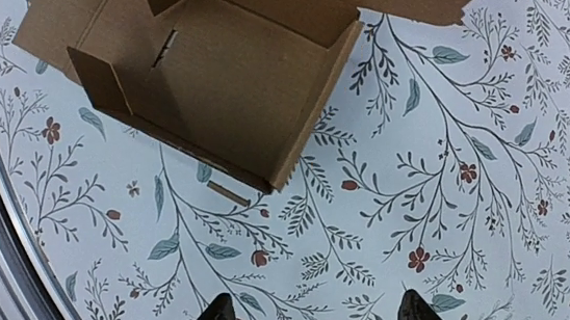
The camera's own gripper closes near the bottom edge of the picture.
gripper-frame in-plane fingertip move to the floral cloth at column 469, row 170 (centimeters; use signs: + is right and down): [+11.9, +4.9]
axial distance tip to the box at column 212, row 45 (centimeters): 17.0
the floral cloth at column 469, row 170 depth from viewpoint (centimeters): 25.2
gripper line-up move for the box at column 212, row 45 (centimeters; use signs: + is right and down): [-6.8, -4.1]
